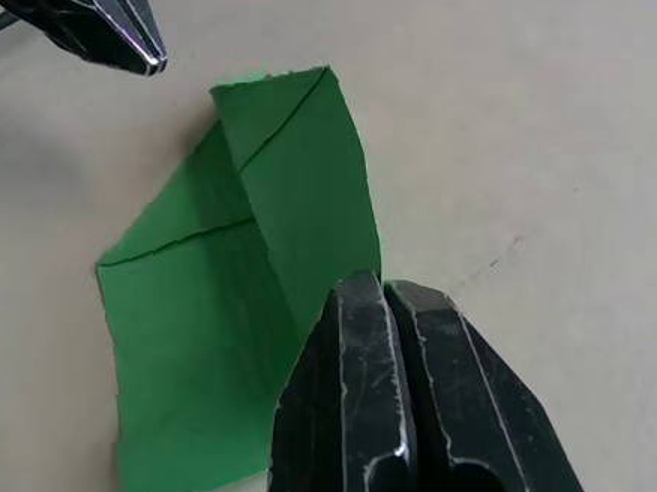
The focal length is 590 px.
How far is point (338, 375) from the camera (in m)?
0.066
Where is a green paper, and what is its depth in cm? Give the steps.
Position in the image: (216, 282)
Edges: (120, 474), (339, 91)
Apparent size = sqrt((339 - 120)^2 + (474 - 91)^2) = 441 px
Real size ≈ 12.3 cm
Distance from the camera = focal length * real size / apparent size = 590 * 12.3 / 441 = 16.5 cm
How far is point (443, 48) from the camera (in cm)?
22.0
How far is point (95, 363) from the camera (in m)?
0.162
